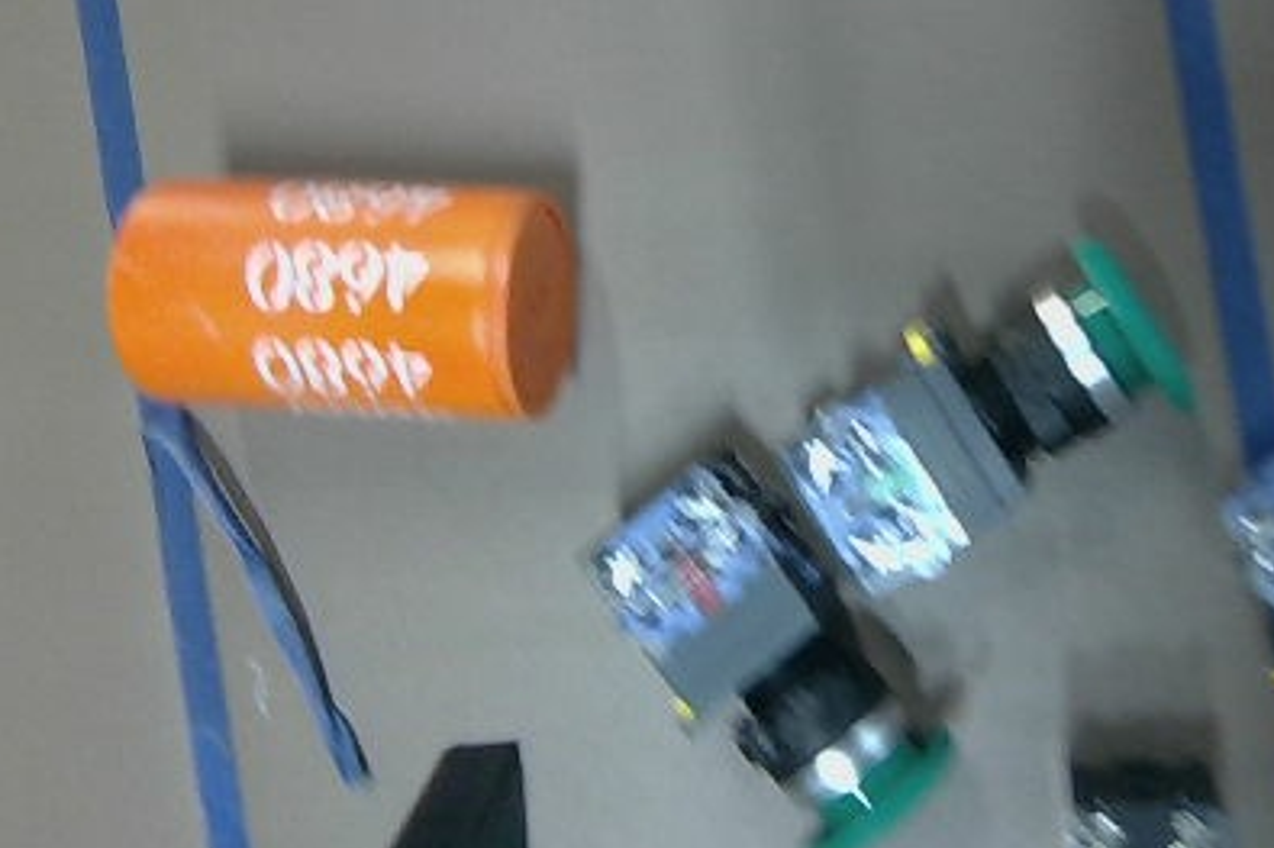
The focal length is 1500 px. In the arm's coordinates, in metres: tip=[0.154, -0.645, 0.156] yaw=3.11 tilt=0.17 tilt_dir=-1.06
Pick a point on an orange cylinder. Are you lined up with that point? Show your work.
Orange cylinder: at (311, 295)
Going straight down, the gripper lands at: (984, 550)
Offset right in the picture ≈ -0.127 m
Offset up in the picture ≈ 0.052 m
Picture right, in the arm's axes = (cos(yaw), sin(yaw)) = (cos(3.11), sin(3.11)) = (-1.000, 0.032)
Picture up, in the arm's axes = (-sin(yaw), cos(yaw)) = (-0.032, -1.000)
Move = offset right × picture right + offset up × picture up = -0.127 × (-1.000, 0.032) + 0.052 × (-0.032, -1.000) = (0.125, -0.056) m
Goal = tip + move = (0.154, -0.645) + (0.125, -0.056) = (0.279, -0.701) m
Distance to move = √(0.125² + (-0.056)²) = 0.137 m
Lined up (within 0.02 m)? 0.137 ≥ 0.02, so no
